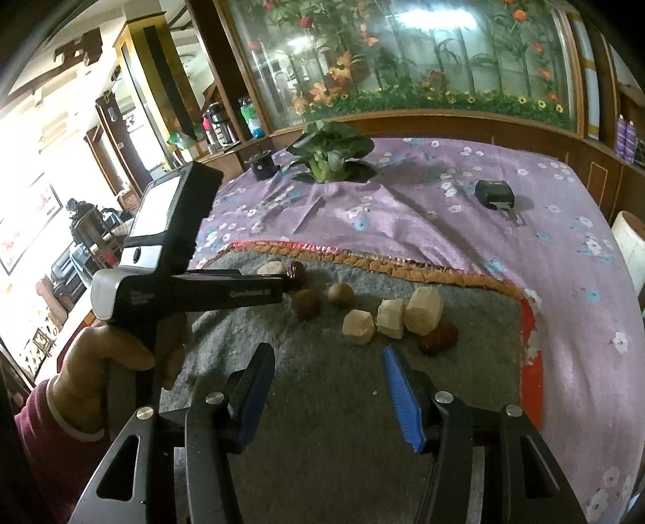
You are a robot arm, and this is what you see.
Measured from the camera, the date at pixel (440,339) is 15.9 centimeters away.
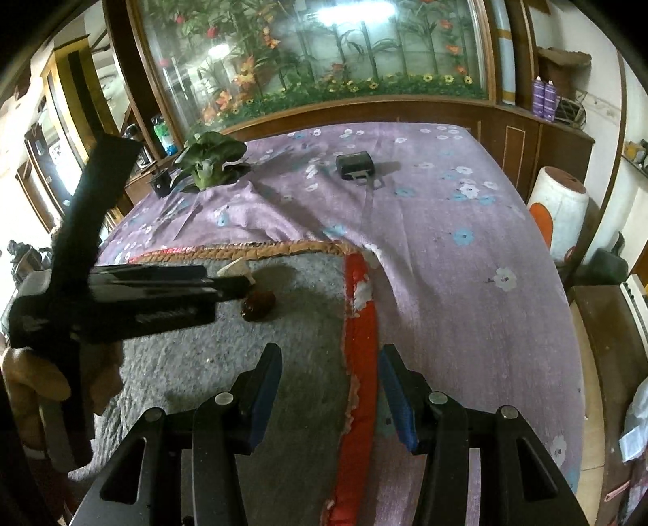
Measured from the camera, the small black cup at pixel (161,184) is 50.0 centimeters away.
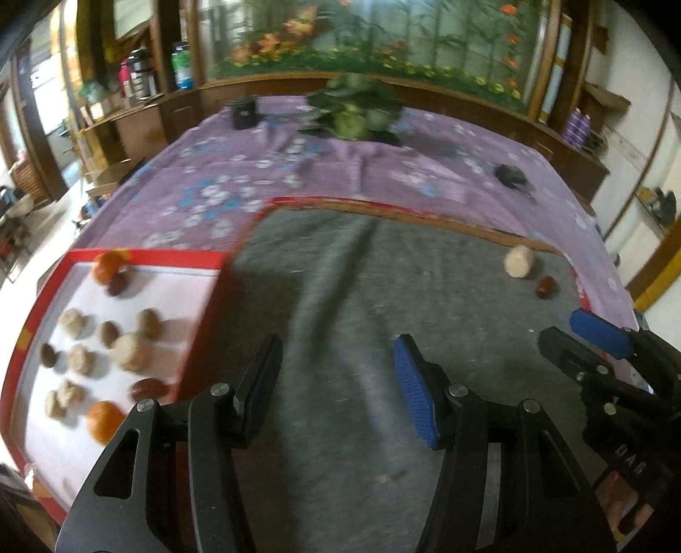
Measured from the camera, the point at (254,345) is 17.7 centimeters away.
